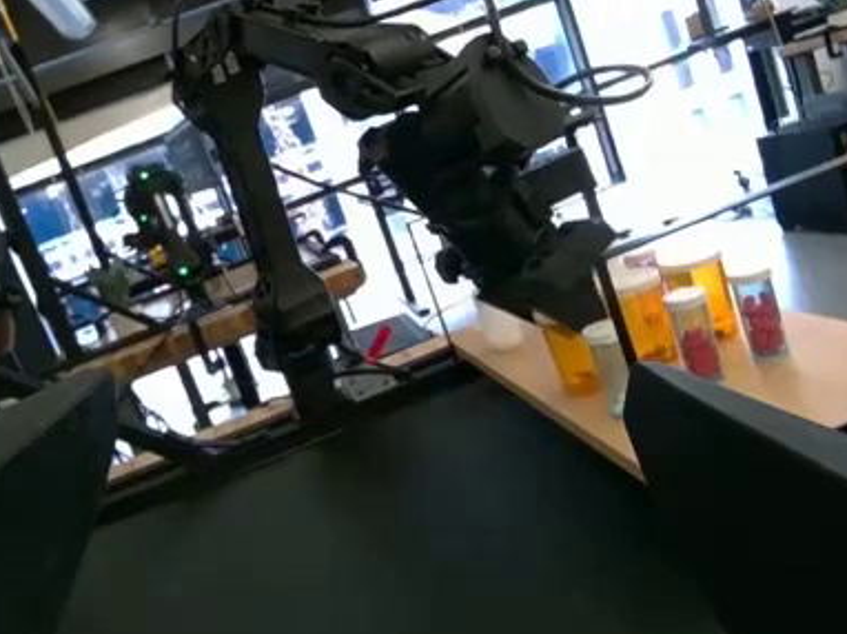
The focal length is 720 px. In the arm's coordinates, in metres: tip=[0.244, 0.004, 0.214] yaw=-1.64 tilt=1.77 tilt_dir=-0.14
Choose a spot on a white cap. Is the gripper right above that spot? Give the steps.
White cap: pixel (686, 298)
Spot straight below the gripper: below the picture
Offset right in the picture ~ 0.209 m
Offset up in the picture ~ 0.370 m
Picture right, in the arm's axes = (cos(yaw), sin(yaw)) = (cos(-1.64), sin(-1.64)) = (-0.069, -0.998)
Picture up, in the arm's axes = (-sin(yaw), cos(yaw)) = (0.998, -0.069)
Move = offset right * picture right + offset up * picture up = 0.209 * (-0.069, -0.998) + 0.370 * (0.998, -0.069) = (0.355, -0.234) m
Goal = tip + move = (0.244, 0.004) + (0.355, -0.234) = (0.599, -0.230) m
Length of the move = sqrt(0.355**2 + (-0.234)**2) = 0.425 m
Lined up (within 0.02 m)? 0.425 >= 0.02, so no
